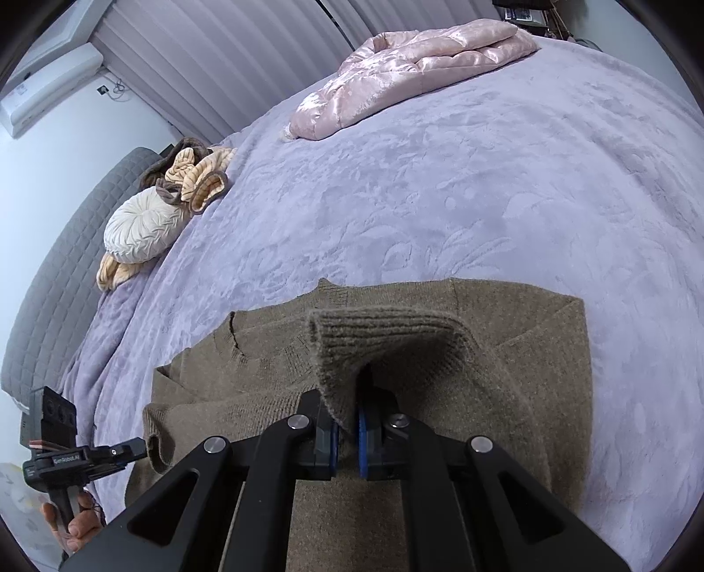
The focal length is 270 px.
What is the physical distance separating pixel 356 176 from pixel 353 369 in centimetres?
26.1

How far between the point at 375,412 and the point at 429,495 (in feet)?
0.133

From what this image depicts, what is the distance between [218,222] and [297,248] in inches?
13.16

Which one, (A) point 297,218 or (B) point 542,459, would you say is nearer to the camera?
(B) point 542,459

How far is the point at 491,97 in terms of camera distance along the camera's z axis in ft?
0.785

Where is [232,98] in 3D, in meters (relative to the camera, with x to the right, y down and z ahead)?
(-0.738, -1.319, 1.286)

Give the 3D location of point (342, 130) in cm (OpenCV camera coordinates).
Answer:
(-0.6, -32.4, 44.3)

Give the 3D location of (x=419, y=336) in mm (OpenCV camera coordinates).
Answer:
(30, 15, 106)

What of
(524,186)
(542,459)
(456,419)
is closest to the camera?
(542,459)

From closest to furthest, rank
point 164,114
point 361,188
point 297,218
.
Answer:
point 361,188, point 297,218, point 164,114

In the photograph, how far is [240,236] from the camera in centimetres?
39.3

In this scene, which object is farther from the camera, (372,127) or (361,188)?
(372,127)

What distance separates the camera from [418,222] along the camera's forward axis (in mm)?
207

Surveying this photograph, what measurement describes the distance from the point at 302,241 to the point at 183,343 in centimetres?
23.6

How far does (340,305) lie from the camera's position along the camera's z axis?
7.91 inches

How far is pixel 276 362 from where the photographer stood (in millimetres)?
214

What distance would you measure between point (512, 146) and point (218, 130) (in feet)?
6.718

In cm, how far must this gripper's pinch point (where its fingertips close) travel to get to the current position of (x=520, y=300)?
10.5

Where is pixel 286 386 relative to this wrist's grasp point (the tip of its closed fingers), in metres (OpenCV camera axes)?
(-0.046, 0.030, 0.066)

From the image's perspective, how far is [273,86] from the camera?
1219 mm

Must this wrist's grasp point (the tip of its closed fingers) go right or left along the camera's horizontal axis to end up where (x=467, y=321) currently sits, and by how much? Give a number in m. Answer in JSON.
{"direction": "right", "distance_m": 0.069}

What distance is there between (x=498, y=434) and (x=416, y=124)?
0.345 metres

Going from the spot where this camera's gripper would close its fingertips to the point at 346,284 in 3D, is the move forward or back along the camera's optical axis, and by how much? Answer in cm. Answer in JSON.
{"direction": "forward", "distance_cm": 9.1}

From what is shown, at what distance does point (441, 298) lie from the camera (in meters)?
0.158

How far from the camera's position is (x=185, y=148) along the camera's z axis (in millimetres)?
740

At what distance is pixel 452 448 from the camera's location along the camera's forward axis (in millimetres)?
71

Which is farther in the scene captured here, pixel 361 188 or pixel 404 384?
pixel 361 188
